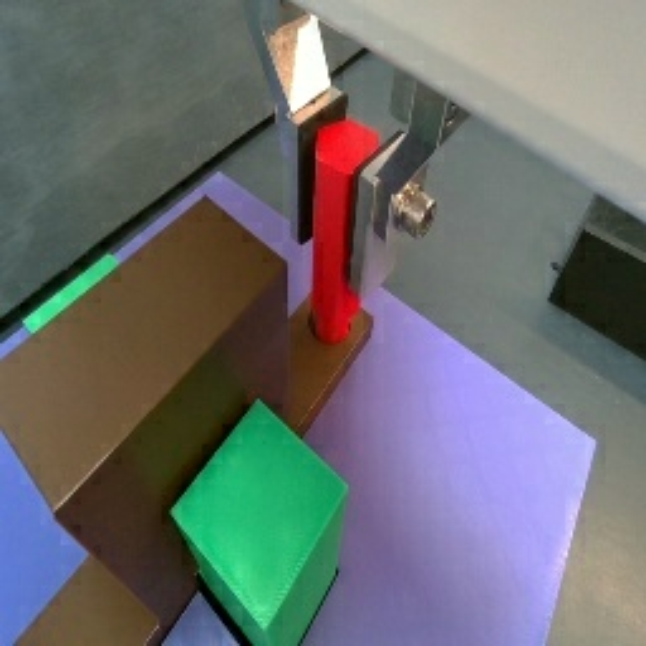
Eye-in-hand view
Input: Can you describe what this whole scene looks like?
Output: A metal gripper reaches down over a flat purple-blue surface with several solid-coloured pieces on it. There are large brown blocks, green pieces and an upright red peg between the gripper's fingers. The surroundings are mostly grey.
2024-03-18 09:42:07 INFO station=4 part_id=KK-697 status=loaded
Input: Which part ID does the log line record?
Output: KK-697
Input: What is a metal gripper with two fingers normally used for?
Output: Grasping and holding objects
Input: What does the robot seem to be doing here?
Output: Inserting or removing a peg
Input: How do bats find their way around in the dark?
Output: Many bats use echolocation, making calls and listening for the echoes.
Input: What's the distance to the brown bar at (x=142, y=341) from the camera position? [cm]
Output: 8.3 cm from the camera.
